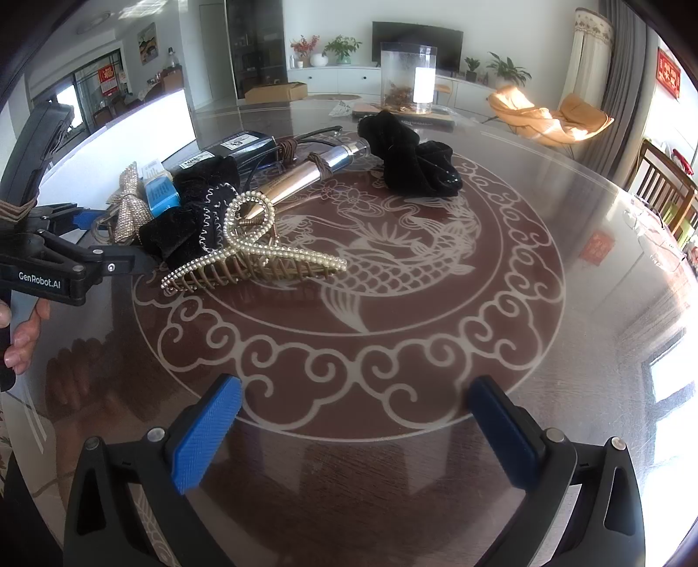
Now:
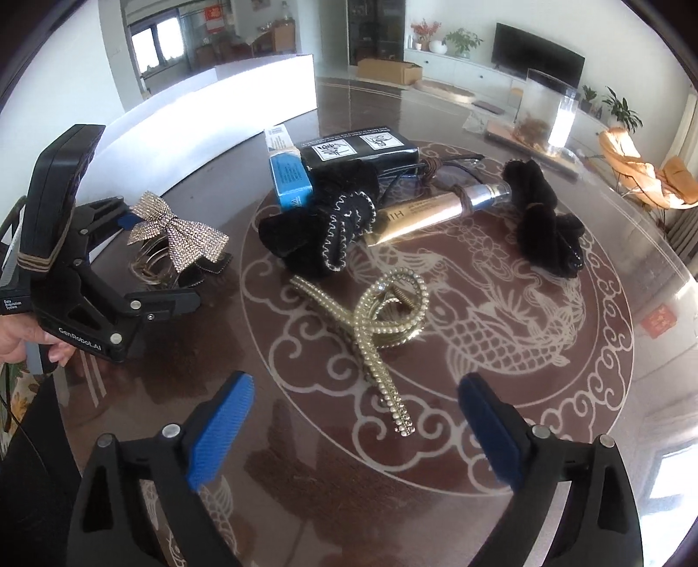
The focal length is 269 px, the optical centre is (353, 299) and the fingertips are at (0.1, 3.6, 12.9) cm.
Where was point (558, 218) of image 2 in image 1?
[417, 147]
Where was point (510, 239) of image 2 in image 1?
[377, 184]
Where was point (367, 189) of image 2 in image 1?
[231, 180]
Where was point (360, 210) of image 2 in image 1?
[227, 199]
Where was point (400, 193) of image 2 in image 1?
[265, 180]
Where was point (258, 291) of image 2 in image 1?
[145, 296]
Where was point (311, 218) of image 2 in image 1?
[186, 214]
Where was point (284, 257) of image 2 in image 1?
[167, 258]
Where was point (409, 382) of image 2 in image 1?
[286, 330]
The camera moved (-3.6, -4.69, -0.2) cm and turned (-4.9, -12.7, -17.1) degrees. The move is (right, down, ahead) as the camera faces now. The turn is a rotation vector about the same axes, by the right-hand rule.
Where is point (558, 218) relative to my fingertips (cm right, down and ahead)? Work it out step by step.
Match in image 1: (417, 147)
Lens distortion: large, but it has little effect on this depth
With the camera's turn undone = (417, 147) rotated by (4.9, 12.7, 17.1) degrees = (544, 137)
Disparity in y = 137 - 218 = -81 px
Pixels from centre = 137 - 299 = -162 px
Depth = (focal length · move down - pixels from centre · move ahead) / disparity = (269 · (-4.69) - (-162) · (-0.2)) / (-81) = (-1261.61 - 32.4) / (-81) = -1294.01 / (-81) = 16.0 cm
Right of the camera ≈ 16.3 cm
Down from the camera ≈ -6.4 cm
Offset = (right, down, depth) - fingertips = (16.3, -6.4, 16.0) - (0.1, 3.6, 12.9) = (16.2, -10.0, 3.1) cm
Between the fingers? no
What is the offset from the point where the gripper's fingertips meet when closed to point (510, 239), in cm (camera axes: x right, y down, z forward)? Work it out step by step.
Match in image 1: (377, 184)
Lens distortion: large, but it has little effect on this depth
With the camera's turn undone = (377, 184) rotated by (4.9, 12.7, 17.1) degrees = (482, 171)
Disparity in y = 171 - 239 = -68 px
Pixels from centre = 171 - 299 = -128 px
Depth = (focal length · move down - pixels from centre · move ahead) / disparity = (269 · (-4.69) - (-128) · (-0.2)) / (-68) = (-1261.61 - 25.6) / (-68) = -1287.21 / (-68) = 18.9 cm
Right of the camera ≈ 12.8 cm
Down from the camera ≈ -4.9 cm
Offset = (right, down, depth) - fingertips = (12.8, -4.9, 18.9) - (0.1, 3.6, 12.9) = (12.7, -8.5, 6.0) cm
Between the fingers? no
